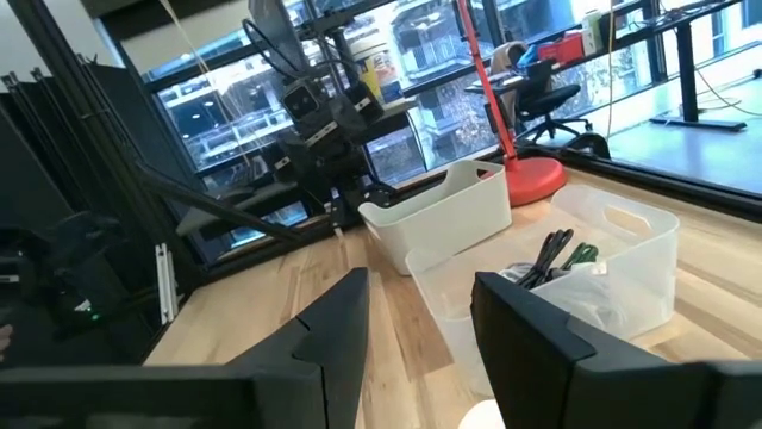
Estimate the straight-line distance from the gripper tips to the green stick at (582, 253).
12.6 in.
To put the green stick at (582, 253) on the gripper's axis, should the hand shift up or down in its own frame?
Down.
